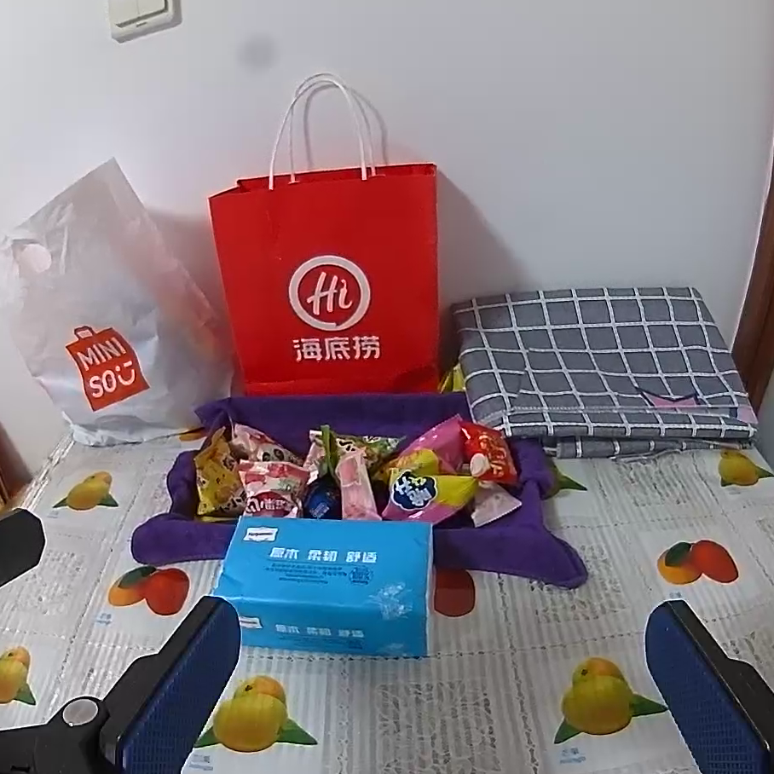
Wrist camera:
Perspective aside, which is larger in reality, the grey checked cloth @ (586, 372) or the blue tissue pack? the grey checked cloth
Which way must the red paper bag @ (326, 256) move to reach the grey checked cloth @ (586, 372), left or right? right
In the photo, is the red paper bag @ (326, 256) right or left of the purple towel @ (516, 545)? left
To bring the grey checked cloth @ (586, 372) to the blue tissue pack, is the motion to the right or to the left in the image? left
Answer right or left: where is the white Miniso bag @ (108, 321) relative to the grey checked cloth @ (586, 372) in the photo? left
